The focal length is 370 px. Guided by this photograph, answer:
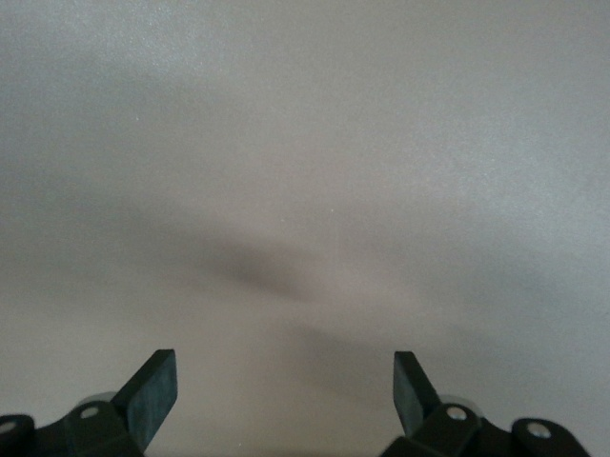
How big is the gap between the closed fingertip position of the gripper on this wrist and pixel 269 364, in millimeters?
77

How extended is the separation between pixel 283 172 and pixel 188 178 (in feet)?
0.174

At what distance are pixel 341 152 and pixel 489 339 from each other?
15.2cm

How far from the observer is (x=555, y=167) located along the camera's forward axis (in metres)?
0.206

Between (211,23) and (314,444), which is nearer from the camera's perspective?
(211,23)

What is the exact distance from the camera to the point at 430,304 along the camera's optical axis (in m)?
0.227

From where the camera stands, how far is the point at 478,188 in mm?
209

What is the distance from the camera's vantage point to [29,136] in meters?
0.198

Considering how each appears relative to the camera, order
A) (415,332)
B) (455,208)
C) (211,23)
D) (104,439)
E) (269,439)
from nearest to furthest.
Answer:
(104,439) → (211,23) → (455,208) → (415,332) → (269,439)

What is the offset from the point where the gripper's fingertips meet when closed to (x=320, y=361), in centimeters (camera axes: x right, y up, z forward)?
(1.8, -2.0, 7.2)

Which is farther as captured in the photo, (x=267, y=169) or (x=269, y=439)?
(x=269, y=439)

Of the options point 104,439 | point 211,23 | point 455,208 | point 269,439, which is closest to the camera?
point 104,439

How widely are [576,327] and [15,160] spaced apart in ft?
1.139

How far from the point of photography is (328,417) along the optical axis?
248mm

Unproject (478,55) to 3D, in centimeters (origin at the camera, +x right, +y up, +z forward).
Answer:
(8.9, 9.2, 19.0)

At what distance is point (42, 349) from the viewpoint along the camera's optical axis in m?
0.232

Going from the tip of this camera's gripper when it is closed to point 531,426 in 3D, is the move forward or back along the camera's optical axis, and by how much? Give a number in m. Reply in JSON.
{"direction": "back", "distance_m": 0.068}

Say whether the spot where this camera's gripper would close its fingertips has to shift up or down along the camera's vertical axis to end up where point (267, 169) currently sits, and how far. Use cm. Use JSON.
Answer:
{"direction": "up", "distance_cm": 9.7}

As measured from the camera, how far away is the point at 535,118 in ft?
0.652

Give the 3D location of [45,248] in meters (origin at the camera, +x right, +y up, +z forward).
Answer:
(-0.154, -0.009, 0.214)

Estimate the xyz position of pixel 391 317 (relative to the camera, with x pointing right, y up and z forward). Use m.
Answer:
(0.052, -0.053, 0.229)

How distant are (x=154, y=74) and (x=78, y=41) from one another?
1.59 inches

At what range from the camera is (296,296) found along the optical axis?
0.225m

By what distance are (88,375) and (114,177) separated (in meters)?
0.132

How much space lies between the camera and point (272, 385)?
0.241m

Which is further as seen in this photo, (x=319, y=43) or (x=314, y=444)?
(x=314, y=444)

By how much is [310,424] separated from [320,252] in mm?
123
